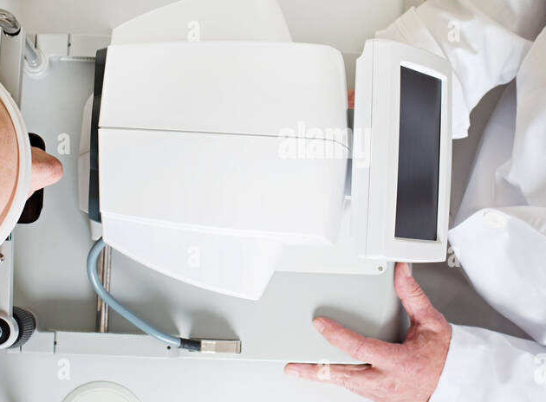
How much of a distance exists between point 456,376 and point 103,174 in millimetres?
580

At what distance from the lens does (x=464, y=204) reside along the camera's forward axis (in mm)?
1077

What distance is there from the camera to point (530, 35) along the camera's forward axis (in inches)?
39.5

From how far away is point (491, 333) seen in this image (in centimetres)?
96

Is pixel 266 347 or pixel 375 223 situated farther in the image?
pixel 266 347

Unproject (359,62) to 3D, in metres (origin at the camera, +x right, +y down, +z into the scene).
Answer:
(0.08, -0.13, 0.60)

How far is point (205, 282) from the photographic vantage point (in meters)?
0.72

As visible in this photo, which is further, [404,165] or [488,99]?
[488,99]

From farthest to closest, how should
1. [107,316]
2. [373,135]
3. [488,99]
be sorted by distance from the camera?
[488,99], [107,316], [373,135]

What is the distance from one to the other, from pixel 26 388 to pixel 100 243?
26 cm

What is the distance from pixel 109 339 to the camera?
2.73ft

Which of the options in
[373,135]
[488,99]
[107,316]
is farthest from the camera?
[488,99]

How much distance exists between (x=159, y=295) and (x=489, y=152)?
59 centimetres

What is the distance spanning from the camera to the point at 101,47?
821mm

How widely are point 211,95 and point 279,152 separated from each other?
0.09 meters

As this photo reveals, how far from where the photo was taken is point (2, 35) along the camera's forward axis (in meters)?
0.82

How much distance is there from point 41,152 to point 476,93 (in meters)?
0.62

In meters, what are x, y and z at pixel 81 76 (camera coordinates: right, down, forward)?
(-0.25, -0.16, 0.86)

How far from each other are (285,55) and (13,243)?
0.46 metres

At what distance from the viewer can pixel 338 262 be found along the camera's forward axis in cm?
85

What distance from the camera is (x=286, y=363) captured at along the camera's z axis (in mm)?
884

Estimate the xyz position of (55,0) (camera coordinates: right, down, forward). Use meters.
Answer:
(-0.30, -0.28, 0.91)
